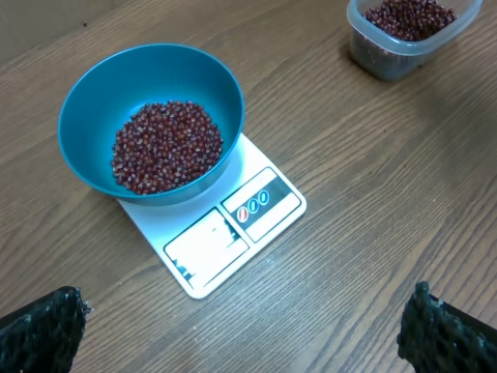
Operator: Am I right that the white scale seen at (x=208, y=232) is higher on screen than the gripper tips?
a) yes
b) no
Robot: a)
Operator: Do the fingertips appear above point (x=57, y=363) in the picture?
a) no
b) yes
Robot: b)
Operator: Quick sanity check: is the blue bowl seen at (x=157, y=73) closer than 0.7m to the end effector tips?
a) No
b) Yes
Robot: b)
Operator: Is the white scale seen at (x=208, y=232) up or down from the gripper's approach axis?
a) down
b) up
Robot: a)
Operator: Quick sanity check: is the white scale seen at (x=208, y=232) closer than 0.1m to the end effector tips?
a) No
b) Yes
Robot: a)
